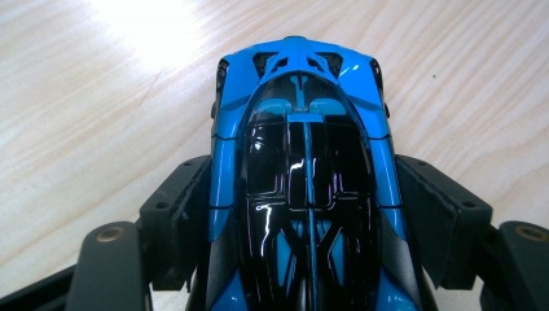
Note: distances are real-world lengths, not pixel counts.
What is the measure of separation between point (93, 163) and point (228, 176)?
0.279 ft

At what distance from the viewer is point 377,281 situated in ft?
0.23

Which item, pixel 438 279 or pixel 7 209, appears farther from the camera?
pixel 7 209

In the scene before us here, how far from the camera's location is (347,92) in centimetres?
9.2

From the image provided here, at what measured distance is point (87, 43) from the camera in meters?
0.16

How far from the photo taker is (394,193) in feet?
0.26

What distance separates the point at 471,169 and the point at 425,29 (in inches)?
3.58

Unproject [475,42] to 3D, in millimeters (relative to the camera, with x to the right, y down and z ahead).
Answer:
(117, -66, 162)

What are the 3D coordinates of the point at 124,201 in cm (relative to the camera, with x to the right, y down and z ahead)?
(-6.5, 2.0, 12.1)

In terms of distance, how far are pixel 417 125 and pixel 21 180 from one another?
186mm

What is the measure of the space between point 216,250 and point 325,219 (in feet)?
0.10

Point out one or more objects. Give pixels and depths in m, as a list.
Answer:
- blue toy car (304,169): 0.077 m

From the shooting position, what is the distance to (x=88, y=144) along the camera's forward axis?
5.26 inches

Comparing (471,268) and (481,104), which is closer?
(471,268)

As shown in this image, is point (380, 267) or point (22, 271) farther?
point (22, 271)

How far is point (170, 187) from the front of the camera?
7.2 cm

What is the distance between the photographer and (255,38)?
16.4 centimetres

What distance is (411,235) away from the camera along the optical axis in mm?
75
